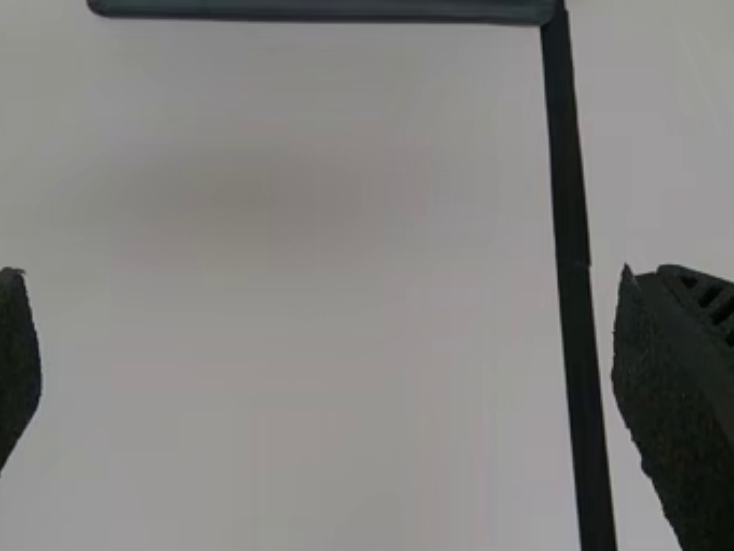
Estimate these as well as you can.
Query: Give me the direct distance from the surface at (674, 457) to the surface at (358, 248).
Result: 38 centimetres
Query: Depth reading at the surface at (358, 248)?
Result: 47 centimetres
Query: Give me the range from the camera to the surface at (496, 397).
Result: 44 centimetres
Query: What's the depth to the surface at (666, 302)?
Result: 10 centimetres
Query: What margin of depth does the surface at (177, 278) have over the surface at (674, 457)?
Result: 37 centimetres
Query: Is the surface at (547, 444) nearer than 61 centimetres to the camera or not? Yes or no?
Result: Yes
